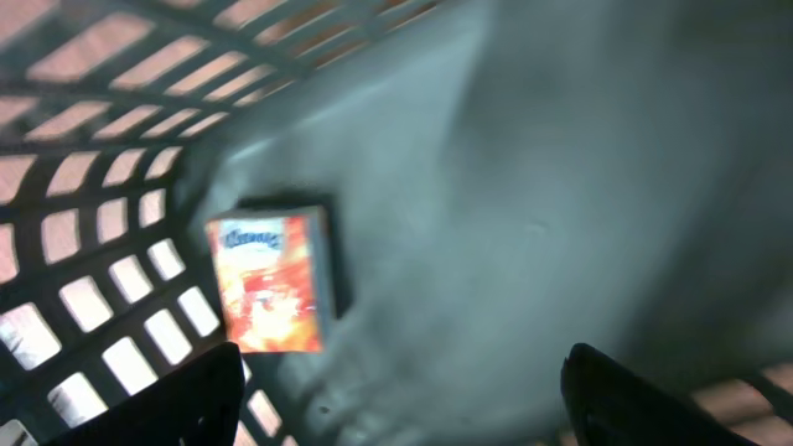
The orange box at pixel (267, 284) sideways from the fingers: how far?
Left: 65 millimetres.
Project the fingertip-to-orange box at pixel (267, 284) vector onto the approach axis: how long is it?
About 94 millimetres.
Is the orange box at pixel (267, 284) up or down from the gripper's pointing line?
Down.
